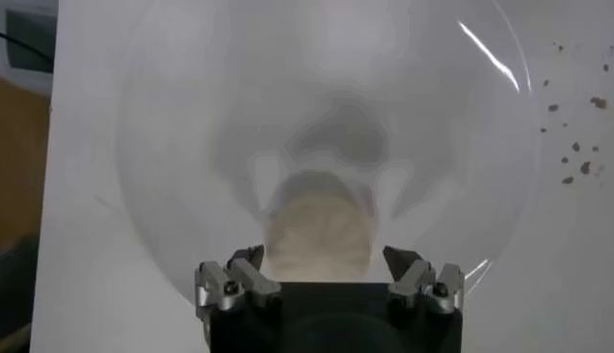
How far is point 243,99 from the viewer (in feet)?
0.80

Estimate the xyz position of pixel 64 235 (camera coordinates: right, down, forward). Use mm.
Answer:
(-191, 47, 248)

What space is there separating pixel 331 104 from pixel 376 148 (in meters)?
0.05

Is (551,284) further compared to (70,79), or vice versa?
(551,284)

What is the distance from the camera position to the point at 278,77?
0.24 m

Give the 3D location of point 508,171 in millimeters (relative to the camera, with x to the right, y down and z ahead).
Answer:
(169, -4, 262)

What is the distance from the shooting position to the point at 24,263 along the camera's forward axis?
76.2 cm

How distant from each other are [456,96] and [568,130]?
10.6 cm

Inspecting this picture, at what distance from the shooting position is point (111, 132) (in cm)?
24.5

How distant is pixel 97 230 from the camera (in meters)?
0.25

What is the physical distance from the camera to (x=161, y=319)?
25.6 cm

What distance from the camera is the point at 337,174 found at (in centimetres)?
25.4

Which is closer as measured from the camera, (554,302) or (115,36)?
(115,36)

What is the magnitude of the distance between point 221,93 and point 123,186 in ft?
0.32

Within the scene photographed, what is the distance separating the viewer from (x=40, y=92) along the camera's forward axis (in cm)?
76.6

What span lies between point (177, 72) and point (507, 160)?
271 millimetres

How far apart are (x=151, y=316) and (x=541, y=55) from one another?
387 millimetres

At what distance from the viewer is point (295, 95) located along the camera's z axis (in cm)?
24.6

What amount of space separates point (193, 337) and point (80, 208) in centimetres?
13.6

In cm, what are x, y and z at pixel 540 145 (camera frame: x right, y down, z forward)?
(19.8, -2.7, 26.4)
